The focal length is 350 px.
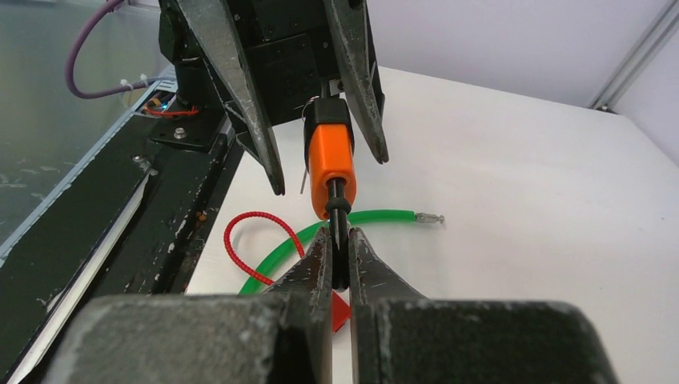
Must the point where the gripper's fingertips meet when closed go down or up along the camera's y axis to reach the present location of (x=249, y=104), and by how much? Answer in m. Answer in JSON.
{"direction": "up", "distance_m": 0.059}

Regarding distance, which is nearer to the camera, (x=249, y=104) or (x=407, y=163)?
(x=249, y=104)

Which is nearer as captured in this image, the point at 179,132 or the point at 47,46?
the point at 179,132

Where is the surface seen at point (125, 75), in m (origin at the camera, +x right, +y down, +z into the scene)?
(-0.310, -0.167, 0.487)

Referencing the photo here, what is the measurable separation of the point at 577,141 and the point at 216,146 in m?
0.586

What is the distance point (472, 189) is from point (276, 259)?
27.1 centimetres

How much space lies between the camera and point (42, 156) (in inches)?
13.83

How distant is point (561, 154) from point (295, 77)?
51.0 centimetres

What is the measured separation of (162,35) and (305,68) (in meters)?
0.269

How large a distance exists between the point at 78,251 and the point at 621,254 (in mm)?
569

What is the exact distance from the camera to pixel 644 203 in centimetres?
49.0

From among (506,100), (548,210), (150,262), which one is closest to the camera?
(150,262)

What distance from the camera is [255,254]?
0.322 meters

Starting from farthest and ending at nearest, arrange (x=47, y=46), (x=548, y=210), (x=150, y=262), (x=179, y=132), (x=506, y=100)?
(x=506, y=100) → (x=47, y=46) → (x=548, y=210) → (x=179, y=132) → (x=150, y=262)

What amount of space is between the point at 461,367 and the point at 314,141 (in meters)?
0.128

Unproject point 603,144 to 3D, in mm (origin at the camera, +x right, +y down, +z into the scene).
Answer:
(456, -84, 597)

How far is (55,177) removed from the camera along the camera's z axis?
1.101 ft

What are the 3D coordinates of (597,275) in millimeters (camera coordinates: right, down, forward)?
(282, 92, 376)

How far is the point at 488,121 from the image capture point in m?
0.584

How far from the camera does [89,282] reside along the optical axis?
0.271 metres

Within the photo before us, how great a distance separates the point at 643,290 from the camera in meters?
0.374

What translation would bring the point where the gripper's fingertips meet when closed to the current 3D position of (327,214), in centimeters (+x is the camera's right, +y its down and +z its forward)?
(-0.6, -0.8, 0.0)

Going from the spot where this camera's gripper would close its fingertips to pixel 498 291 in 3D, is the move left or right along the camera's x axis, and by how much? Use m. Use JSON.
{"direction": "right", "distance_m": 0.155}

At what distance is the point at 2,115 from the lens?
38.1cm

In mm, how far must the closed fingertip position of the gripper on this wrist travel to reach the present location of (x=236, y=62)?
96

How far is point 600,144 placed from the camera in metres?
0.594
